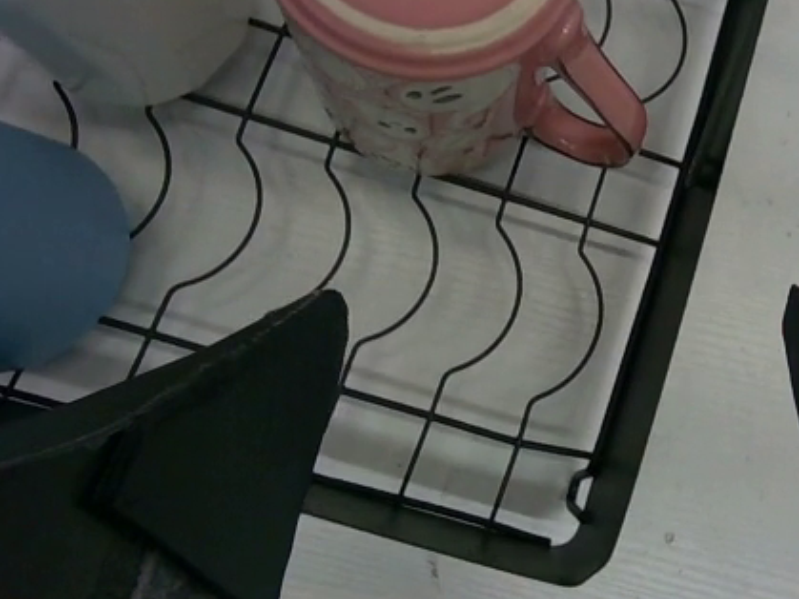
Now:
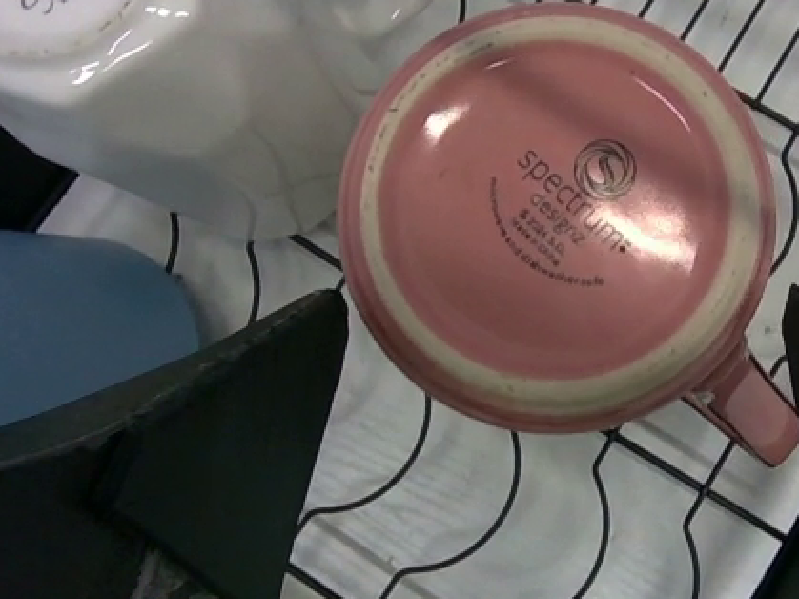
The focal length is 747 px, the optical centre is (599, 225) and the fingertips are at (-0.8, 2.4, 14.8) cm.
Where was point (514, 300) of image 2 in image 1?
out of view
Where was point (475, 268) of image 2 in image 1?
out of view
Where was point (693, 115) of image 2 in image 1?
out of view
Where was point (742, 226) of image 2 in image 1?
out of view
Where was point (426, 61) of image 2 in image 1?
out of view
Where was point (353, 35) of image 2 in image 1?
out of view
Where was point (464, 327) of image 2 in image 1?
[383, 9]
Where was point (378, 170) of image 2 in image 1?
out of view
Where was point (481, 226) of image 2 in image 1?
out of view
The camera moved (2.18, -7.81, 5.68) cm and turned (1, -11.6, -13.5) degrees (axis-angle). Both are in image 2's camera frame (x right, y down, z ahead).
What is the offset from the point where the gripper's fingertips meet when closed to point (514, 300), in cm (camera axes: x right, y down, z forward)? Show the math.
Same point in image 1: out of view, so can't triangulate
Depth by eye ≈ 13.4 cm
Right of the camera = (x - centre x) × depth / focal length = (514 - 599) × 13.4 / 747 = -1.5 cm
Down from the camera = (y - centre y) × depth / focal length = (300 - 225) × 13.4 / 747 = 1.3 cm
From the fingertips = (right, down, depth) - fingertips = (-1.5, 1.3, 13.4) - (-0.8, 2.4, 14.8) = (-0.7, -1.1, -1.4) cm
Between the fingers? maybe
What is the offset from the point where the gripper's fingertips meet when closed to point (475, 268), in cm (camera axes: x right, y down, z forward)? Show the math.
Same point in image 1: out of view, so can't triangulate
Depth by eye ≈ 13.5 cm
Right of the camera = (x - centre x) × depth / focal length = (475 - 599) × 13.5 / 747 = -2.2 cm
Down from the camera = (y - centre y) × depth / focal length = (268 - 225) × 13.5 / 747 = 0.8 cm
From the fingertips = (right, down, depth) - fingertips = (-2.2, 0.8, 13.5) - (-0.8, 2.4, 14.8) = (-1.4, -1.6, -1.3) cm
Between the fingers? no
